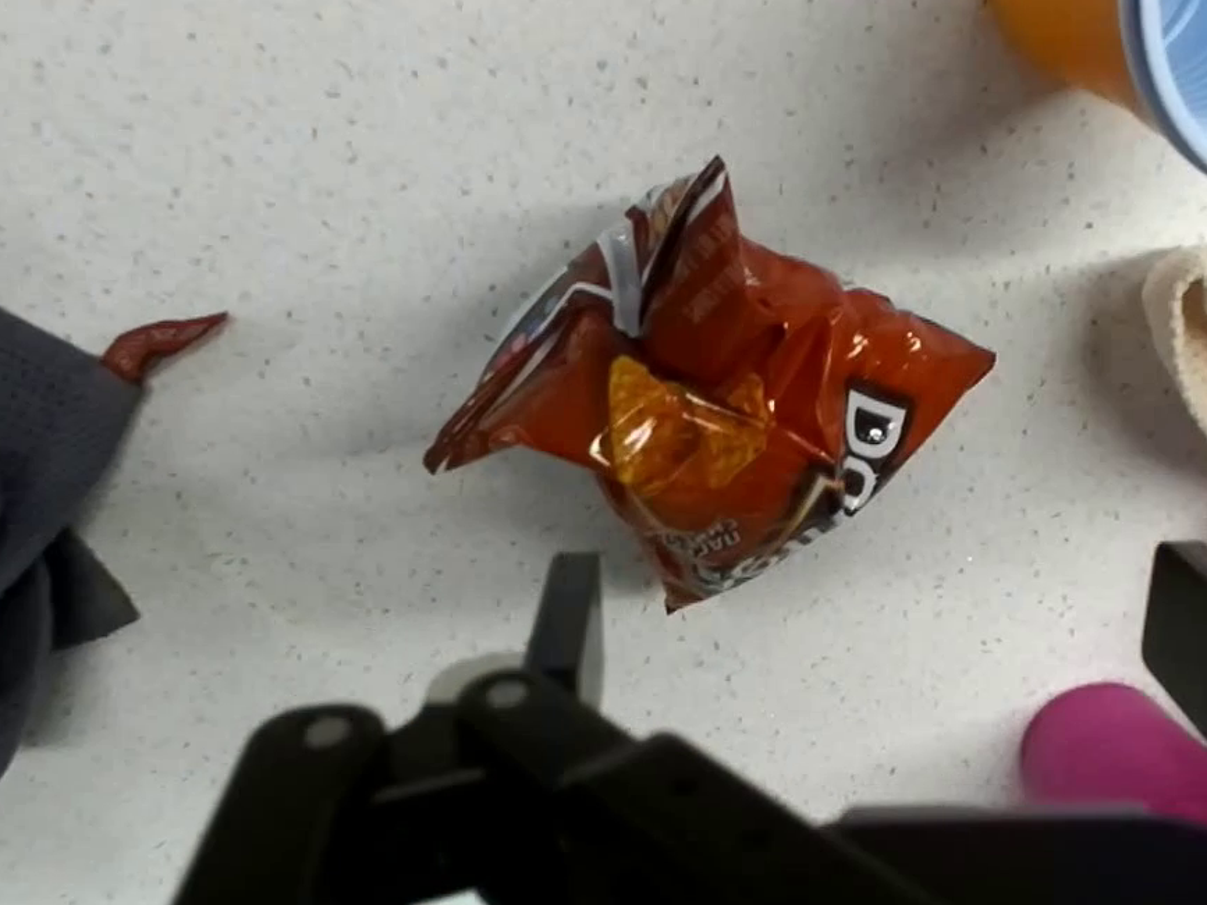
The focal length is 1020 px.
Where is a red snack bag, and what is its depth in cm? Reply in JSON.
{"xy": [759, 387], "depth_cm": 25.4}
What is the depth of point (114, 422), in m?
0.311
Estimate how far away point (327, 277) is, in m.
0.306
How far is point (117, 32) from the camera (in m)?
0.274
